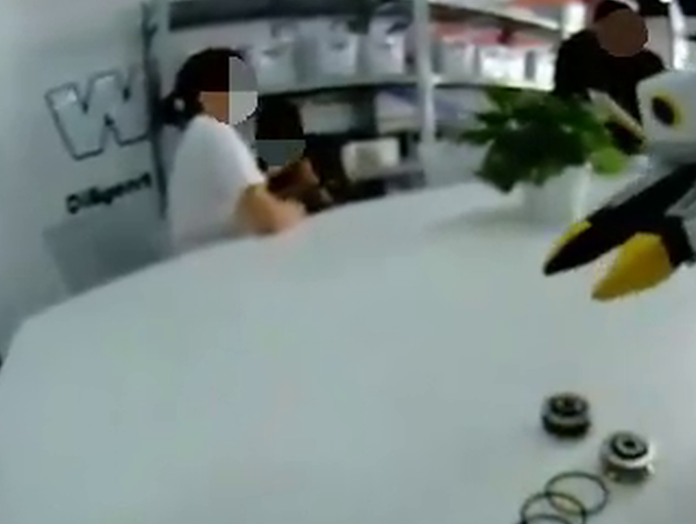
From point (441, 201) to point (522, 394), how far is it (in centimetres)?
93.0

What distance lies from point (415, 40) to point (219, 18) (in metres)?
1.11

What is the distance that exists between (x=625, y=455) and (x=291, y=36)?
2885 millimetres

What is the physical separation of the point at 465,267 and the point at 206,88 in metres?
0.92

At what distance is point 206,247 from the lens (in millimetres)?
1160

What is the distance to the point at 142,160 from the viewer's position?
7.988 ft

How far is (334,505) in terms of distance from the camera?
292 mm

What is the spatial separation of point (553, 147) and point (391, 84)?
72.99 inches

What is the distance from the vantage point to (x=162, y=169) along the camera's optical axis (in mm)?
2497

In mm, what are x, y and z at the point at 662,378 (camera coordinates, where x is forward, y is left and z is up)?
(355, -295, -101)

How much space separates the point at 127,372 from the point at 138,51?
7.827 feet

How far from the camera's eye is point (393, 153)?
2.84 m

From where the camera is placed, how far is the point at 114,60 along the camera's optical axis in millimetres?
2224

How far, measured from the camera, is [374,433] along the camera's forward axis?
36.2 cm

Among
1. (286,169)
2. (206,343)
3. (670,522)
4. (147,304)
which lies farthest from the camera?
(286,169)

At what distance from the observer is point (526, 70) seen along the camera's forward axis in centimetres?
297.1

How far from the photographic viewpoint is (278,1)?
219.4cm

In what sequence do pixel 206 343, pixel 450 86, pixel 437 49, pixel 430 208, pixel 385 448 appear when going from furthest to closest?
pixel 450 86 → pixel 437 49 → pixel 430 208 → pixel 206 343 → pixel 385 448

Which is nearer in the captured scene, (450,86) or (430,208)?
(430,208)

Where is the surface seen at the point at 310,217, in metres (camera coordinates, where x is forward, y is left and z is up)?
(1.280, 0.104, 0.125)

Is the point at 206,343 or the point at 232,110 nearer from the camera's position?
the point at 206,343

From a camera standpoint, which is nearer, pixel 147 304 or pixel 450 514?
pixel 450 514

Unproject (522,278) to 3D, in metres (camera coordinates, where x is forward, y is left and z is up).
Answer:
(0.645, -0.253, -0.019)
